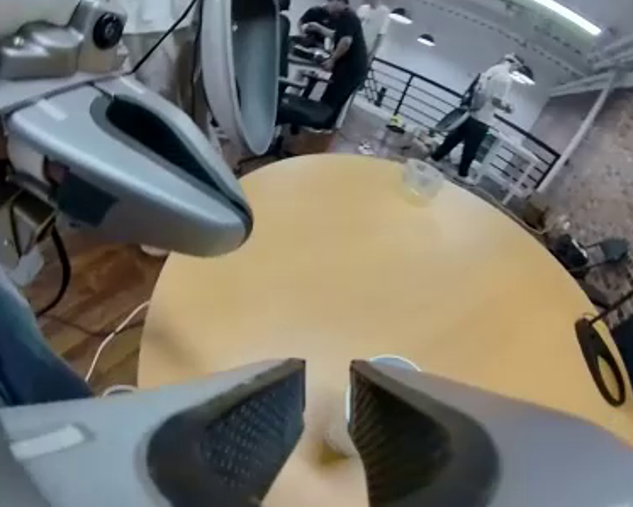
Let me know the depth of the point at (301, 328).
Around 11.2in.
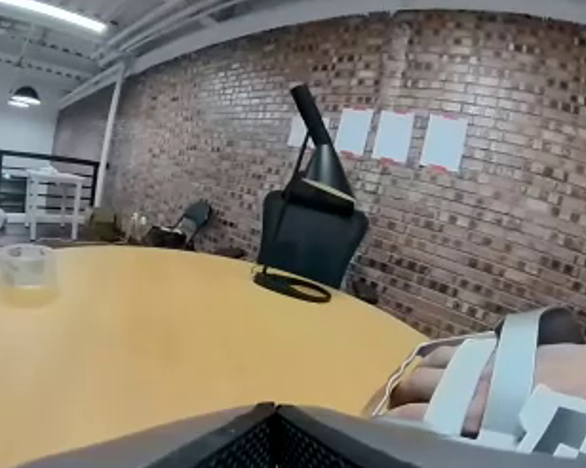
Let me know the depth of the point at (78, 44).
Around 130.3in.
